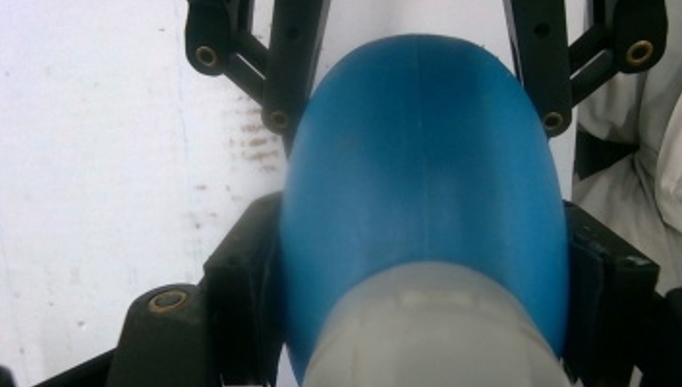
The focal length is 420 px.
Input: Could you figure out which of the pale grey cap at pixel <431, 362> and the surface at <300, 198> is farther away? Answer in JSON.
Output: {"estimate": "surface at <300, 198>"}
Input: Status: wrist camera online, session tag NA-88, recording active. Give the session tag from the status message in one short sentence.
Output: The session tag is NA-88.
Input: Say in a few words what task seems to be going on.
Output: Gripping a bottle
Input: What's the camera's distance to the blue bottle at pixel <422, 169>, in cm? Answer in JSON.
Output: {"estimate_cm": 6}
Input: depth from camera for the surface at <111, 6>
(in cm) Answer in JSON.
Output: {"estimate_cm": 34}
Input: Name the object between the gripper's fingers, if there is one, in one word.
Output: Bottle
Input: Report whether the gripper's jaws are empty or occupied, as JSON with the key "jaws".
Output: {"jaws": "occupied"}
